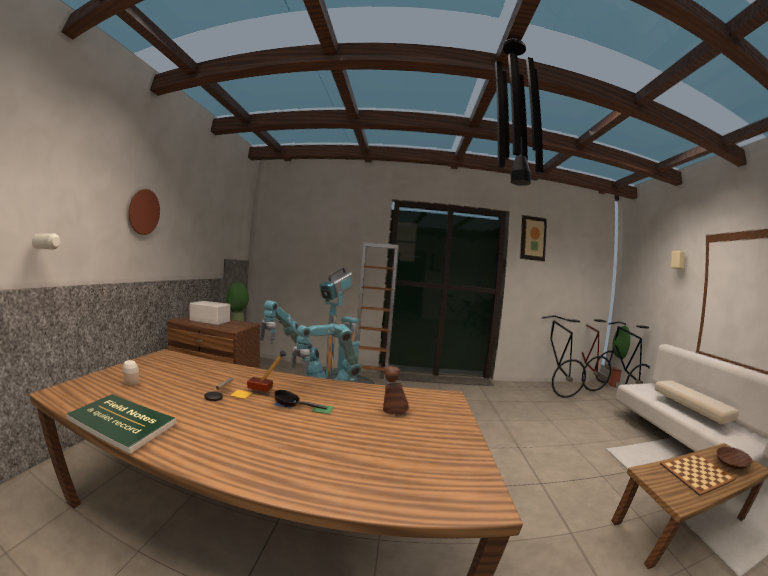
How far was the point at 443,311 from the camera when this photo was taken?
4872 mm

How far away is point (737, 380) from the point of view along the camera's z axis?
178.6 centimetres

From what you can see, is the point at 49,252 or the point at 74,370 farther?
the point at 74,370

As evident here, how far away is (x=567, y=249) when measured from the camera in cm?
463.0

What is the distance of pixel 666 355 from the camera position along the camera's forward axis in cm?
301.0

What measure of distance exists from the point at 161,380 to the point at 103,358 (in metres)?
1.10

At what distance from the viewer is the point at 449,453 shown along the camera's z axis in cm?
131.8

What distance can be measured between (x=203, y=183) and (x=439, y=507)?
4.01 metres

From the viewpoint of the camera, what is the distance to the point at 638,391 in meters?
3.00

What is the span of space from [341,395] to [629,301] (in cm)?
487.8

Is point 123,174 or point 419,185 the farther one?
point 419,185

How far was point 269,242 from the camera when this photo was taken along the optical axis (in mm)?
4919

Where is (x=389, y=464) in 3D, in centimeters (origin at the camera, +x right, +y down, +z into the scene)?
(2.2, 72.0, 121.1)

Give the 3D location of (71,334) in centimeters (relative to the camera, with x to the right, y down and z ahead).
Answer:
(-241.7, 36.0, 171.1)

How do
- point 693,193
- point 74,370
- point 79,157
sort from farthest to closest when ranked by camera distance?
1. point 693,193
2. point 74,370
3. point 79,157

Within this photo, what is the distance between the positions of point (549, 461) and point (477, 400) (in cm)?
157.5

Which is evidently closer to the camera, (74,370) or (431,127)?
(74,370)

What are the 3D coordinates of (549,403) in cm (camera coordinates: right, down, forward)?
(219.9, 153.4, 381.1)

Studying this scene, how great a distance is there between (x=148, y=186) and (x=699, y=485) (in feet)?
16.16

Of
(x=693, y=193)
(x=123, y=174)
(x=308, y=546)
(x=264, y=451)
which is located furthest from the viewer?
(x=693, y=193)

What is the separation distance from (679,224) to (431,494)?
4660 mm

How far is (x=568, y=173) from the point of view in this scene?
416.7 centimetres

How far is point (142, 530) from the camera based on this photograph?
45.11 inches
